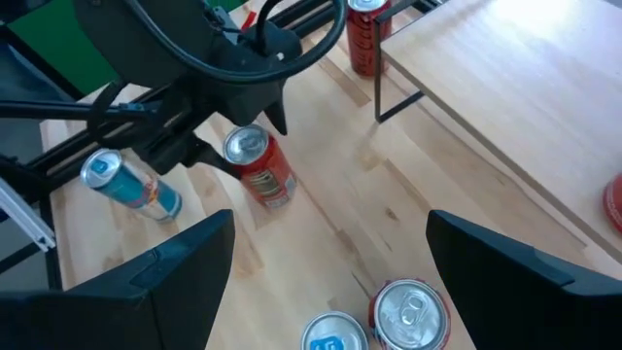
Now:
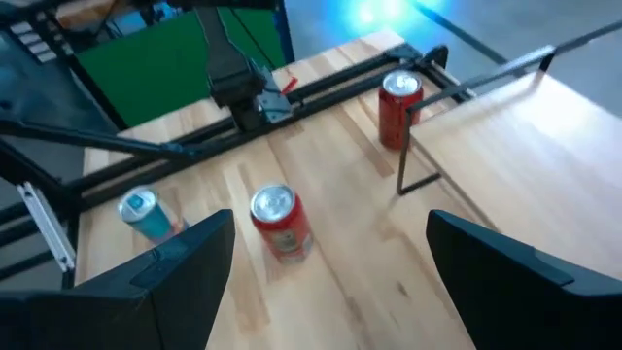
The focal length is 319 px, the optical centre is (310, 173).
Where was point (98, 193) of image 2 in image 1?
[65, 169]
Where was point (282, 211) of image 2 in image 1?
[257, 152]
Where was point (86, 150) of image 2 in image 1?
[42, 124]
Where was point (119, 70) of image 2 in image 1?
[62, 37]
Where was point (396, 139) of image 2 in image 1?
[368, 64]
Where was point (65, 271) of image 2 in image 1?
[46, 251]
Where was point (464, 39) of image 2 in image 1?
out of view
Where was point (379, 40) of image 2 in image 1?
out of view
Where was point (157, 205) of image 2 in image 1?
[124, 167]
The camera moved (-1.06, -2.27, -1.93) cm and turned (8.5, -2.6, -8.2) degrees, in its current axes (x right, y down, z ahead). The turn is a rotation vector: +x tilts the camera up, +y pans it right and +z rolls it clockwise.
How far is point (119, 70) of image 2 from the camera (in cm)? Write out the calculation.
Same point in image 1: (62, 37)
Lens distortion: small
With the camera's turn undone = (62, 37) rotated by (-8.5, 2.6, 8.2) degrees = (114, 64)
Disparity in y = 64 - 70 = -6 px, too small to triangulate
Depth ≈ 139.8 cm
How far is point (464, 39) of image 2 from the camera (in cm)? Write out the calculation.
Same point in image 1: out of view, so can't triangulate
Depth ≈ 204.5 cm
